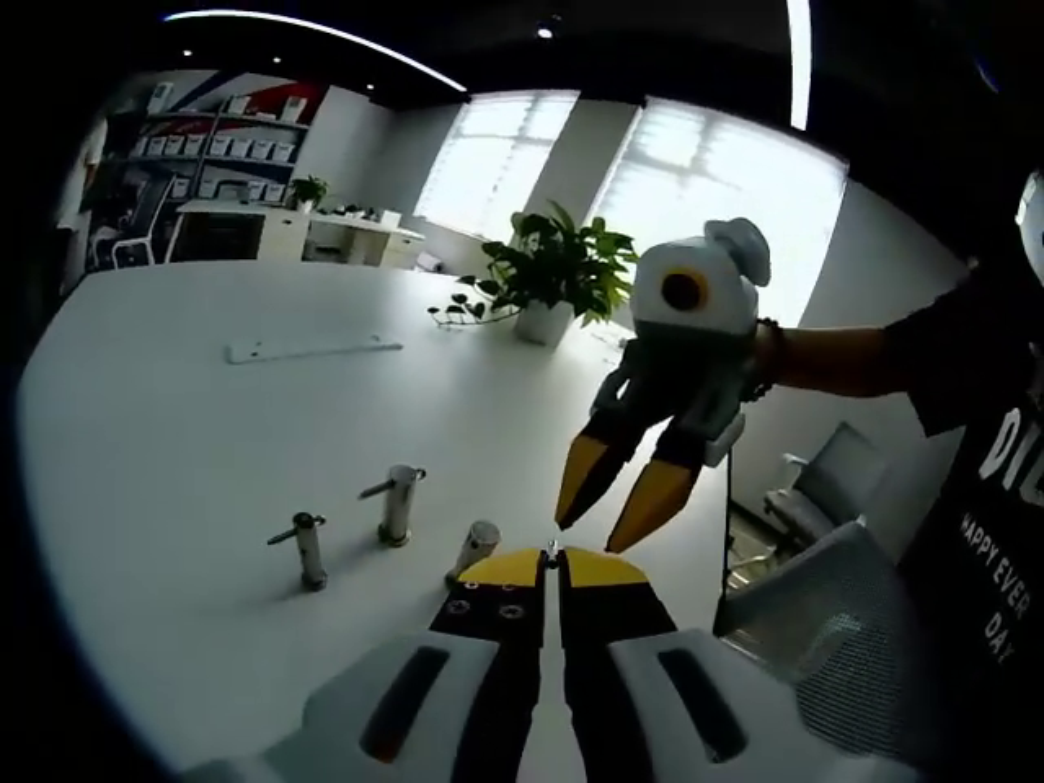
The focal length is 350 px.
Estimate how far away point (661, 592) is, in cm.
27.8
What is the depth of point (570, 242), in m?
0.801
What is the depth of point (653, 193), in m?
2.252
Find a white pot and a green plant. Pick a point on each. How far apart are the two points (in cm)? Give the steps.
White pot: pixel (542, 325), depth ≈ 84.6 cm
Green plant: pixel (563, 261), depth ≈ 77.9 cm
Offset across the image ≈ 15.3 cm
Depth offset = 84.6 − 77.9 = 6.7 cm
Straight-line distance = √(offset across the image² + depth offset²) = √(15.3² + 6.7²) = 16.7 cm
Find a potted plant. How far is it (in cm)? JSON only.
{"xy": [310, 191], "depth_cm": 217.8}
